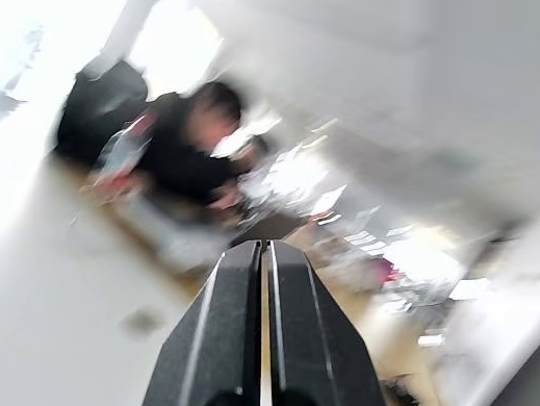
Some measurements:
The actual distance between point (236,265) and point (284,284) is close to 0.014 m.
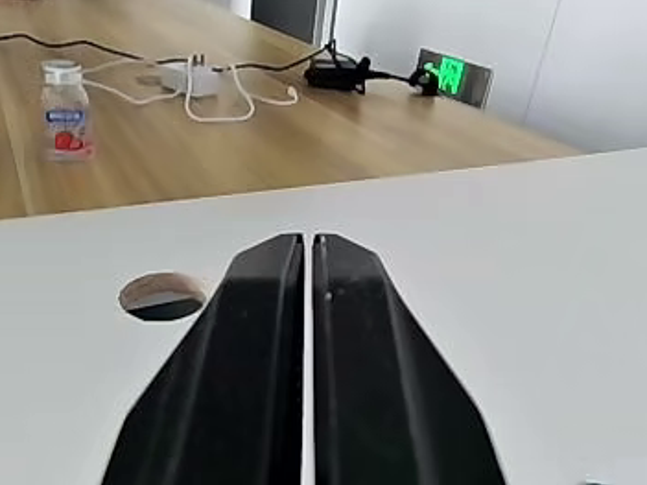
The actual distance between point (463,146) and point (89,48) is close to 0.601 m.
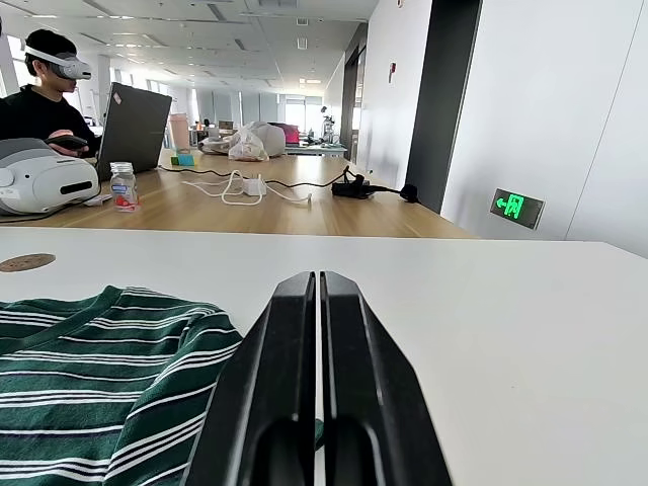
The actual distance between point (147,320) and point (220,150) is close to 1.577 m.
